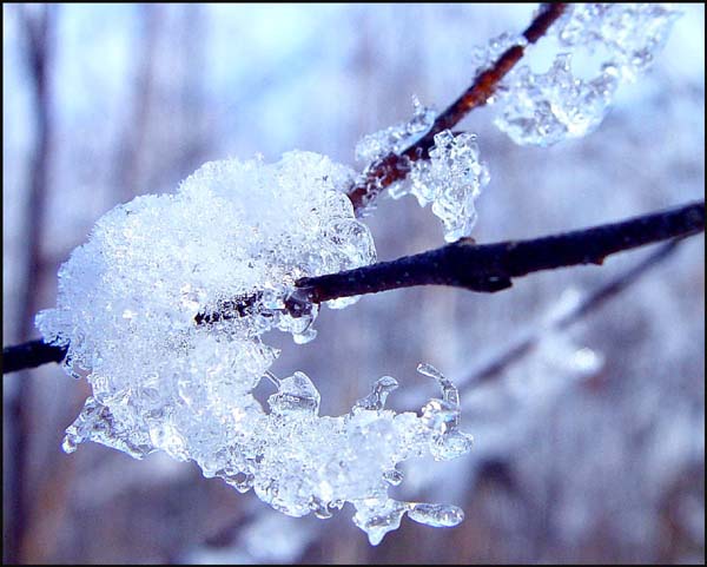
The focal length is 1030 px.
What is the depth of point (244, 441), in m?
0.150
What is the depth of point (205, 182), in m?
0.158
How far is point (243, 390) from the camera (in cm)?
15.1
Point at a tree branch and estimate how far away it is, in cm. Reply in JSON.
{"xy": [445, 271], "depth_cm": 11.9}
